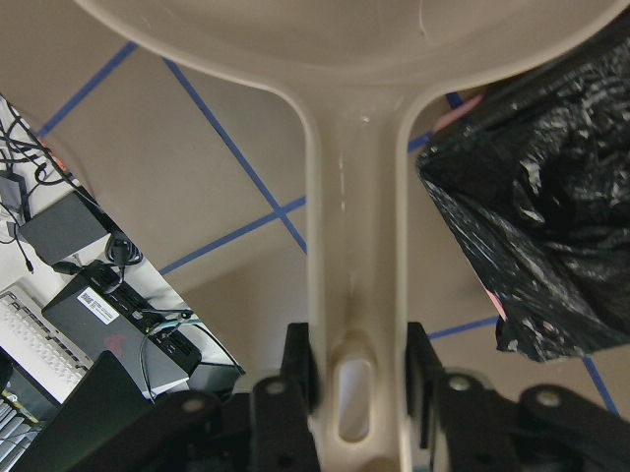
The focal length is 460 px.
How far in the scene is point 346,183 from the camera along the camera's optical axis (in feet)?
0.49

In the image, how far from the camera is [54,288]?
0.92 metres

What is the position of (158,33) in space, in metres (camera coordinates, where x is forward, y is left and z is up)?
(0.152, 0.054, 0.066)

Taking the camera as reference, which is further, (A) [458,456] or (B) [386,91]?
(B) [386,91]

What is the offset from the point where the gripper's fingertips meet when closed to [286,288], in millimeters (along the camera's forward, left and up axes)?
(471, 61, -35)

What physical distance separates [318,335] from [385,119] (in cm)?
7.2

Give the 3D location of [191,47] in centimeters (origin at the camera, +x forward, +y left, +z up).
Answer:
(15.5, 4.4, 6.3)

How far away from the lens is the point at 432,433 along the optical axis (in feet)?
0.36

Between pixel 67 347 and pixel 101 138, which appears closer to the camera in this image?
pixel 101 138

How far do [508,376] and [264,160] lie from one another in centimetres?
42.3

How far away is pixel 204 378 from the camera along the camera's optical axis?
2.932 feet

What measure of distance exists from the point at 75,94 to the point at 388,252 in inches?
21.30

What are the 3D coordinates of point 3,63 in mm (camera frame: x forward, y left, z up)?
(550, 384, 206)

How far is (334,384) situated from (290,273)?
47.0 cm

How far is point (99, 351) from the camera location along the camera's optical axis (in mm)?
908

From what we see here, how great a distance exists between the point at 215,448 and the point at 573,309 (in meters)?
0.41

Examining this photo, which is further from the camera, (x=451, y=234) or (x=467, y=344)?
(x=467, y=344)

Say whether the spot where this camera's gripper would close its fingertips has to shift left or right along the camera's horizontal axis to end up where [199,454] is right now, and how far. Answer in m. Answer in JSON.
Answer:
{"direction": "left", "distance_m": 0.038}

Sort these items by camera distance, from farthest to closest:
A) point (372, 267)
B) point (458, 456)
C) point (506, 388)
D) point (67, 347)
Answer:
point (67, 347) > point (506, 388) > point (372, 267) > point (458, 456)

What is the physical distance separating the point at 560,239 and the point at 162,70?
0.44 meters

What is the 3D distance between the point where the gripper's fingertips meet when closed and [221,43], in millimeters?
127

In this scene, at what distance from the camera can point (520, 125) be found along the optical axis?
0.40 meters

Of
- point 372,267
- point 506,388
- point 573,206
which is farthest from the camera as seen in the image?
point 506,388

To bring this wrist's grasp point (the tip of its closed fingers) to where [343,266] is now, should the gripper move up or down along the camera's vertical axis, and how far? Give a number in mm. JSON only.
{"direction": "up", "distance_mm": 28}

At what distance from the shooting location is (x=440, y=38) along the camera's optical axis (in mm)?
192

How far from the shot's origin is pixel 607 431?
9.1 centimetres

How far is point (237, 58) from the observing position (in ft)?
0.54
